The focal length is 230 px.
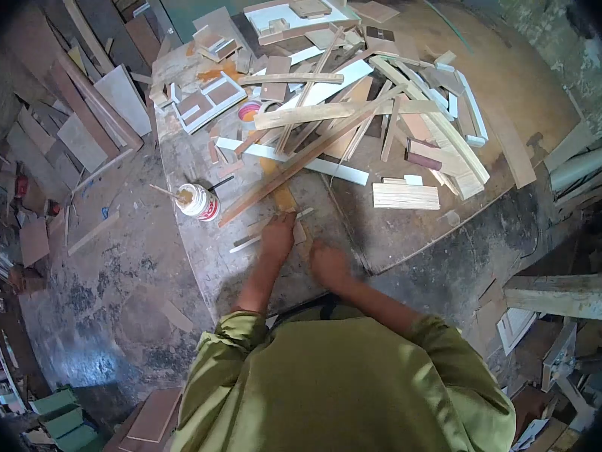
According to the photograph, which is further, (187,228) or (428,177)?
(187,228)

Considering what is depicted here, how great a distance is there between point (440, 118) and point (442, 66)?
13.22 inches

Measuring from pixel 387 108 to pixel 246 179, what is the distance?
444 mm

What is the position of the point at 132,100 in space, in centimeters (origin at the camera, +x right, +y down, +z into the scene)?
(-144.8, -108.4, 137.3)

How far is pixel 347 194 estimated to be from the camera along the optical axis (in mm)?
556

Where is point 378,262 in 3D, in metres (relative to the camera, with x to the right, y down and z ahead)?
(0.186, 0.087, 0.529)

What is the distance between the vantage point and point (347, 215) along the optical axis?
21.81 inches

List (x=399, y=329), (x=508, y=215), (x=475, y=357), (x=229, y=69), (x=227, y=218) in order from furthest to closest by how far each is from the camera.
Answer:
(x=508, y=215)
(x=229, y=69)
(x=227, y=218)
(x=399, y=329)
(x=475, y=357)

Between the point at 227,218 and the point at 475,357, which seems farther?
the point at 227,218

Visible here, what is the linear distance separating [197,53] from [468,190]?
3.841ft

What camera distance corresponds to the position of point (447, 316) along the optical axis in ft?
4.422

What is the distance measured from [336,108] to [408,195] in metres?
0.288

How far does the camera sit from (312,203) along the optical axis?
60.9 centimetres

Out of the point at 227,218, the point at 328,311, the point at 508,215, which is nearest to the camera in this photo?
the point at 328,311

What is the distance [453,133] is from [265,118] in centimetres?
54.7

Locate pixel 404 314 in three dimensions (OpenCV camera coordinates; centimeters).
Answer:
(17.6, 15.0, 34.6)

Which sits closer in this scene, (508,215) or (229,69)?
(229,69)

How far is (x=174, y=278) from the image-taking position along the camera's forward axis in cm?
151.6

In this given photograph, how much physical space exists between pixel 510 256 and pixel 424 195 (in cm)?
178.3

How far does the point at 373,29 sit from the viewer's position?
0.601 metres

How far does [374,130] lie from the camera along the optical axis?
56.8 centimetres

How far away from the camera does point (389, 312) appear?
0.352 meters

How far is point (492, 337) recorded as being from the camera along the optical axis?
128.6 cm
